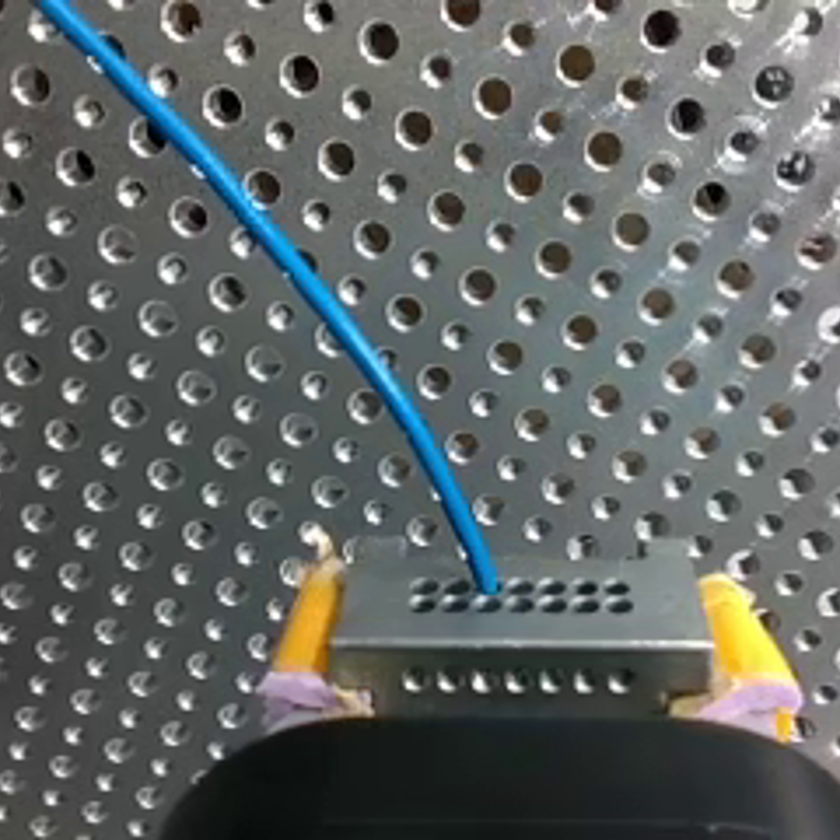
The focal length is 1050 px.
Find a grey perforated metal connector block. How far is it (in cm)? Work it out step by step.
Position in the image: (582, 642)
Edges: (341, 626), (705, 626)
Apparent size = 705 − 341 = 364 px
Actual size ≈ 3.9 cm
Distance from the camera = focal length × actual size ÷ apparent size = 1050 × 3.9 ÷ 364 = 11.2 cm
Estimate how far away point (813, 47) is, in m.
0.237
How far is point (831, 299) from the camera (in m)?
0.260
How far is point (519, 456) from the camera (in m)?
0.282
